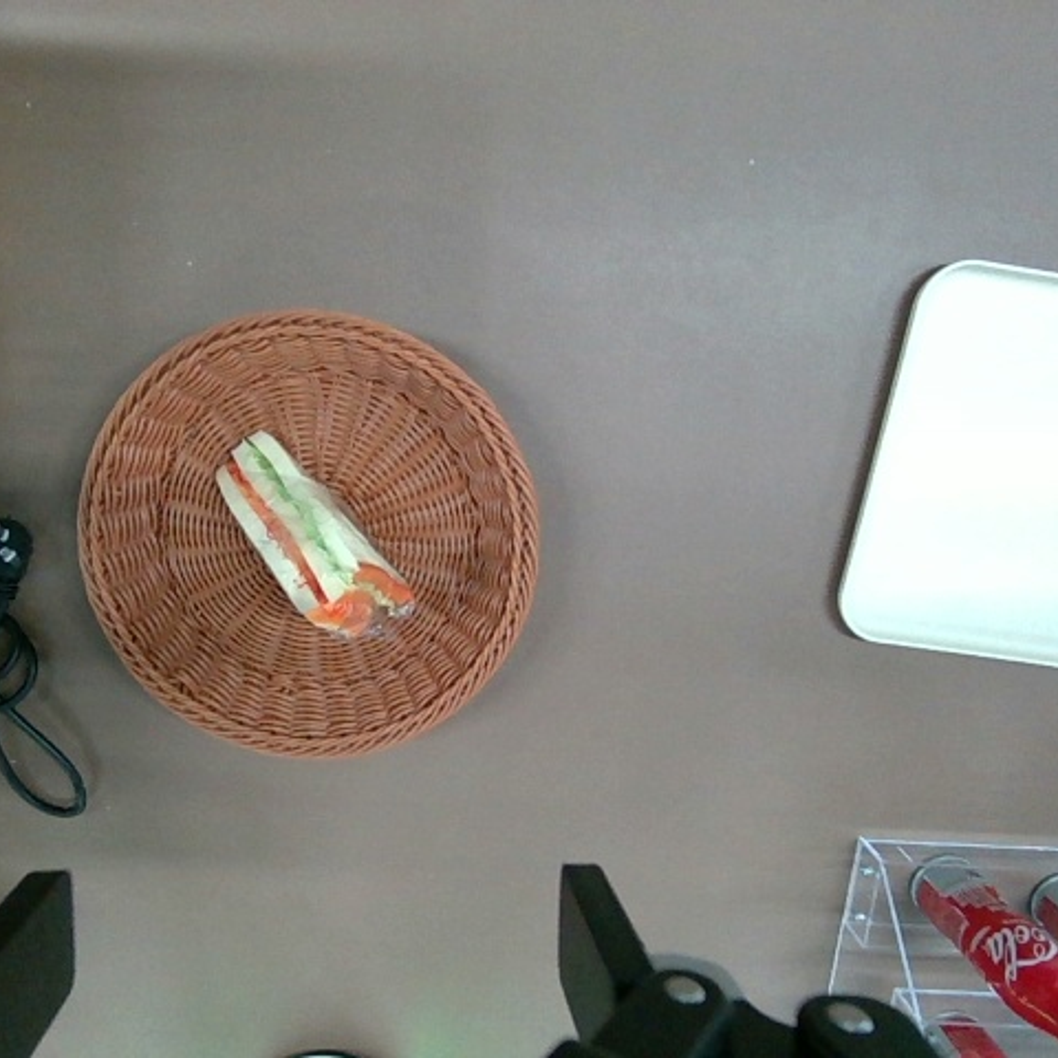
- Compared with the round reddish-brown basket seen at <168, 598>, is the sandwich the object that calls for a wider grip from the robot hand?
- No
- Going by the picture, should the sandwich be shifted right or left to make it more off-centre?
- Left
